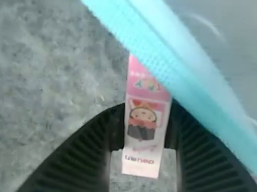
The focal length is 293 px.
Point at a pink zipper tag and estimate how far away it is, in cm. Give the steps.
Pixel: (146, 87)
Edge pixels: (124, 114), (168, 118)
Span in pixels = √((168 - 124)² + (118 - 114)²) = 44 px
True span ≈ 1.7 cm
Depth = focal length · true span / span in pixels = 293 · 1.7 / 44 = 11.3 cm
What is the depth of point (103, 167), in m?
0.094
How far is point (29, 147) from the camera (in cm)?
13.9
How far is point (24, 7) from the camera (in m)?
0.114
